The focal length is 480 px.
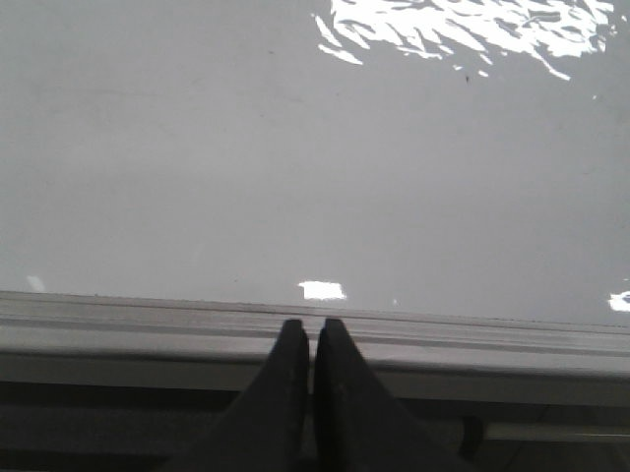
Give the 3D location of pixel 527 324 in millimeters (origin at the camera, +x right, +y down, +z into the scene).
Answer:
(81, 42, 187)

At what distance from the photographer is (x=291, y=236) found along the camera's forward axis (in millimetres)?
181

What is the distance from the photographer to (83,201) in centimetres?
17.3

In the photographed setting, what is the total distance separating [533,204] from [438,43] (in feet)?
0.241

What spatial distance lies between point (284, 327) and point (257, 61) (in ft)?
0.377

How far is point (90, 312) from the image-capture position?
16.5 centimetres

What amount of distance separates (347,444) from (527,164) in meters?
0.158

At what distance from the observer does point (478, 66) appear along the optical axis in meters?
0.194

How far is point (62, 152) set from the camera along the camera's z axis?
17.4 centimetres

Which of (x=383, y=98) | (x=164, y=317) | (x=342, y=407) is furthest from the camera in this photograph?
(x=383, y=98)

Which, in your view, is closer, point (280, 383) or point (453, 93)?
point (280, 383)

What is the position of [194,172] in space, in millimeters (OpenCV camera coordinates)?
(-45, -16, 179)

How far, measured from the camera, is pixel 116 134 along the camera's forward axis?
177 mm

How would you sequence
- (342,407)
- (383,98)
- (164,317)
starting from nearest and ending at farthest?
(342,407), (164,317), (383,98)

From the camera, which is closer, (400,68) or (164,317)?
(164,317)

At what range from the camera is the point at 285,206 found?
18.2 cm

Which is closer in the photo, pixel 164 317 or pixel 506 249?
pixel 164 317

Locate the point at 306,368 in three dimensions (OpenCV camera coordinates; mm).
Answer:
(-2, 28, 91)

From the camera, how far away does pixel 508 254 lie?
190 millimetres

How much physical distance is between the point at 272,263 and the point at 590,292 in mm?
125

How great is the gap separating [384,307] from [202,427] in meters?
0.088

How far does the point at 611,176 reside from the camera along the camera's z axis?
0.644ft

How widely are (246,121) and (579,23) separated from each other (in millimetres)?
142
